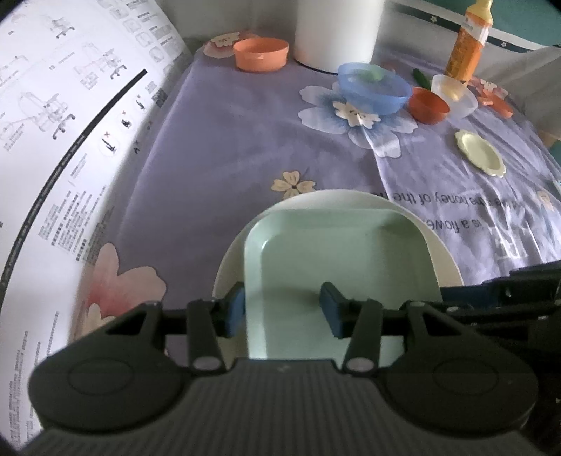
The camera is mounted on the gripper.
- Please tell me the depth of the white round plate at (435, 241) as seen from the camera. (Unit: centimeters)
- 18.1 cm
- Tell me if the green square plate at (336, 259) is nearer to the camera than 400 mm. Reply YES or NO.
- YES
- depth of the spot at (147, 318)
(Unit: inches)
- 3.2 in
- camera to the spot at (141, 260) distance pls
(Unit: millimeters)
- 198 mm
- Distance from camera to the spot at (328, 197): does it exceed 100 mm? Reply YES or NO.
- YES
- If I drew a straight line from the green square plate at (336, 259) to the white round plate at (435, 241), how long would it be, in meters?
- 0.085 m
